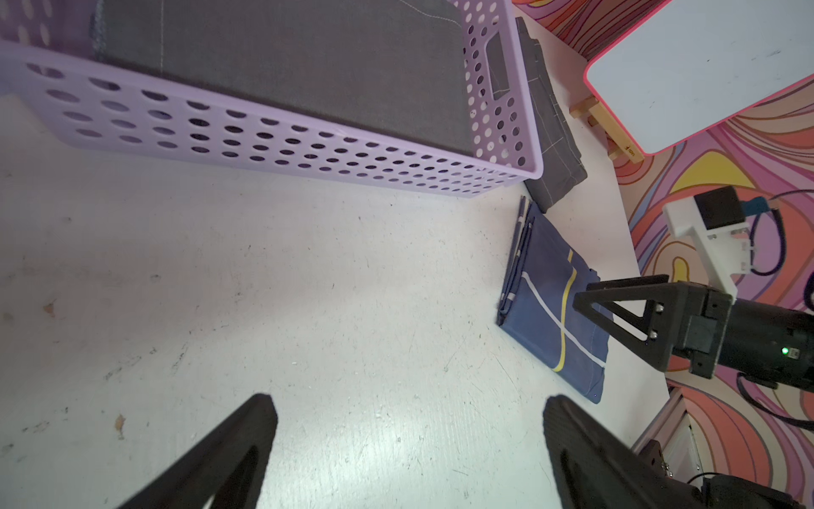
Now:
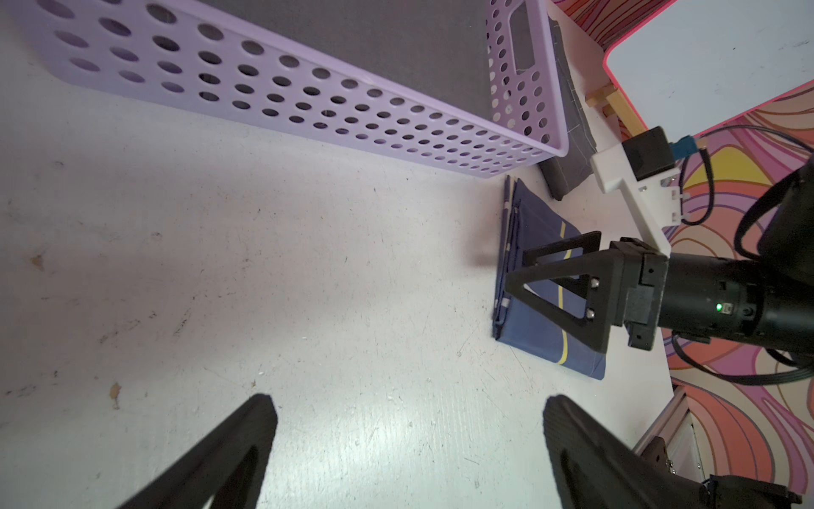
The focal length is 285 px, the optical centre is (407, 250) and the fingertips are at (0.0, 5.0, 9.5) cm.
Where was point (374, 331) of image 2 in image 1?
[361, 353]
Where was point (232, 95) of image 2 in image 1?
[221, 147]
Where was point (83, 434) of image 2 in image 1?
[91, 463]
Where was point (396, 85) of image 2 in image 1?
[369, 134]
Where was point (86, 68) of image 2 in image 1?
[90, 135]
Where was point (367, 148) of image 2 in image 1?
[351, 180]
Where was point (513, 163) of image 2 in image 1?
[492, 185]
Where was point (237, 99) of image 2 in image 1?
[226, 150]
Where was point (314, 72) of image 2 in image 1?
[293, 127]
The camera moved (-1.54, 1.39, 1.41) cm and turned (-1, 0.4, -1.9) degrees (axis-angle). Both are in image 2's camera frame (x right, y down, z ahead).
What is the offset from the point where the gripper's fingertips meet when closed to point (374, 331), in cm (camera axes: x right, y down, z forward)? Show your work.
Same point in image 1: (361, 353)
Lens distortion: small
Without the rotation = (361, 353) rotated by (1, -0.4, 1.9) degrees = (356, 346)
Shift in x = 356 - 374 = -18 px
Pixels from centre = 356 - 407 = -51 px
Depth = (focal length * move right - pixels from centre * move ahead) / shift = (285 * (-1.54) - (-51) * 1.41) / (-18) = (-438.9 - (-71.91)) / (-18) = -366.99 / (-18) = 20.4 cm
Right of the camera: about -2.4 cm
Down from the camera: about 5.4 cm
From the fingertips = (right, down, depth) - fingertips = (-2.4, 5.4, 20.4) - (0.0, 5.0, 9.5) = (-2.4, 0.4, 10.9) cm
Would closing now pinch that exact spot? no
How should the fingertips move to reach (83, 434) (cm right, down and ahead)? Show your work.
Same point in image 1: (91, 463)
Lens distortion: small, but non-square pixels can throw off triangulation
Depth by eye: about 12.2 cm
Right of the camera: about -13.9 cm
Down from the camera: about 7.4 cm
From the fingertips = (right, down, depth) - fingertips = (-13.9, 7.4, 12.2) - (0.0, 5.0, 9.5) = (-13.9, 2.4, 2.7) cm
Would closing now pinch that exact spot? no
